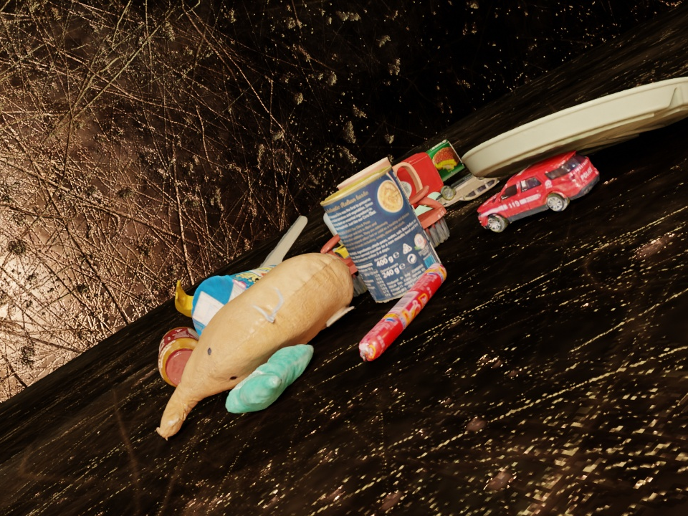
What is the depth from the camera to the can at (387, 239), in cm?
62.3
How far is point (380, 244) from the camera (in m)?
0.698
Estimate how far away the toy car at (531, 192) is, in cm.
61.3
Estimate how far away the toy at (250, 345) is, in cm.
60.9
